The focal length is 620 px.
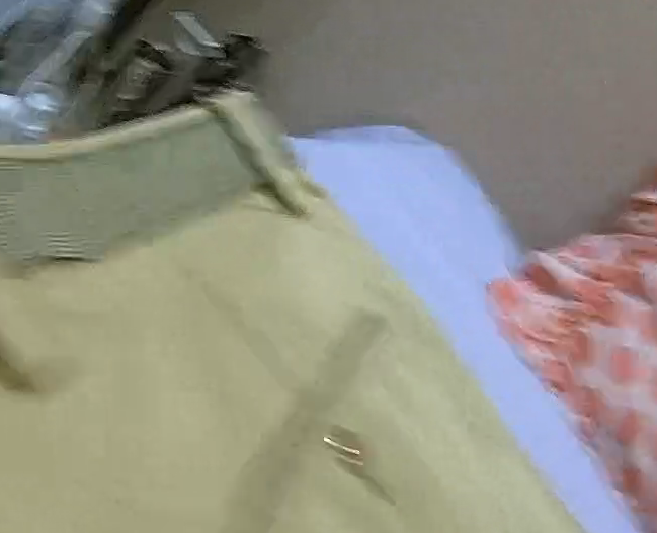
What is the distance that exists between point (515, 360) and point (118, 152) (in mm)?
290

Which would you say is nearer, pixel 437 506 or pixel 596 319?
pixel 437 506

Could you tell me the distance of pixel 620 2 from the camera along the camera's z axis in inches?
21.82

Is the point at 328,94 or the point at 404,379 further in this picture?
the point at 328,94

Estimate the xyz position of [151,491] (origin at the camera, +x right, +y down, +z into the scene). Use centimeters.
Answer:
(-3.3, 4.1, 10.7)

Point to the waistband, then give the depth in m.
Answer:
[23,216], 0.131 m

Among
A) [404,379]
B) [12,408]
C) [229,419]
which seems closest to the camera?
[12,408]

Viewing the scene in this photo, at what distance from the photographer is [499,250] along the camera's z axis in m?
0.516

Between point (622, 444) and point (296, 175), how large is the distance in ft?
1.081

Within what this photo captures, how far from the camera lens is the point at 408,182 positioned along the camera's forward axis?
41.7 centimetres

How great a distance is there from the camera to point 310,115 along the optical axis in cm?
68.7

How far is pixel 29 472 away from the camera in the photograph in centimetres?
9.0

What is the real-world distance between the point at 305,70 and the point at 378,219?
1.323ft

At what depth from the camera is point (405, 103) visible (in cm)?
64.8

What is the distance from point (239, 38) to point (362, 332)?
550 millimetres

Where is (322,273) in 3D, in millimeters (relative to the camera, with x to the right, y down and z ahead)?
(-2, 2, 213)

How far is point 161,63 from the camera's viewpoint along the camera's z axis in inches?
24.61

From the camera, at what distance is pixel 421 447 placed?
19.0 centimetres

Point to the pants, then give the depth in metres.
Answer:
(195, 520), 0.109 metres
